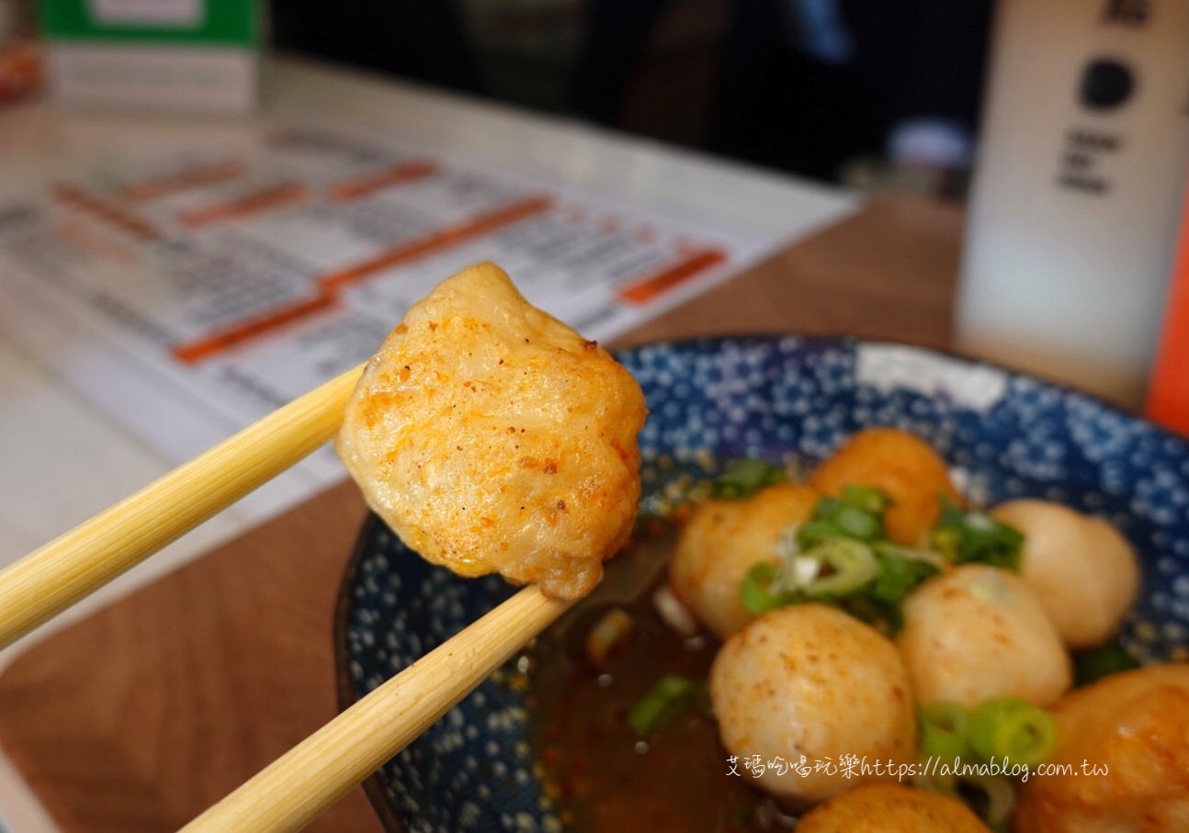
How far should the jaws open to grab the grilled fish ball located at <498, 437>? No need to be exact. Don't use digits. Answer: four centimetres
